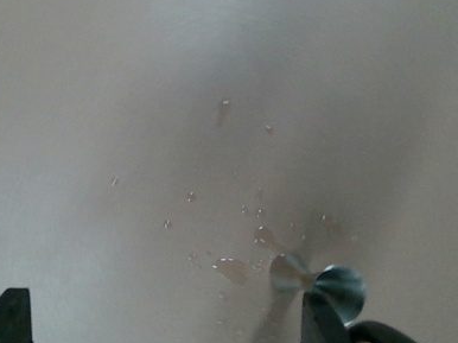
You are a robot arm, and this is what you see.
1. does the small metal cup seen at <323, 281> fall within 600 millimeters of gripper tips
Yep
